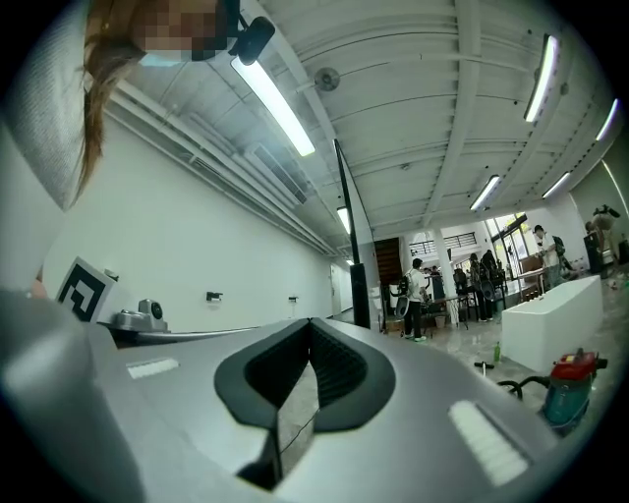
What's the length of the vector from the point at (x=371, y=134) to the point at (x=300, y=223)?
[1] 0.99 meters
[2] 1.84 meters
[2] 1.84 meters

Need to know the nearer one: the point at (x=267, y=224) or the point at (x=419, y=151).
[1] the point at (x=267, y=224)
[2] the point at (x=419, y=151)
[2] the point at (x=419, y=151)

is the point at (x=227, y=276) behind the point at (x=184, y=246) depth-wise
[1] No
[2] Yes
[2] Yes

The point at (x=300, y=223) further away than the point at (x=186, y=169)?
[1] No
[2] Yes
[2] Yes

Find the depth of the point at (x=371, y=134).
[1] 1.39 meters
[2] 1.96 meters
[1] 1.39 meters

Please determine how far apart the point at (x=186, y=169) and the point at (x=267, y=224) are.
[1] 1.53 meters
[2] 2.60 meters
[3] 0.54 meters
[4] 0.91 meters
[1] 1.53 meters

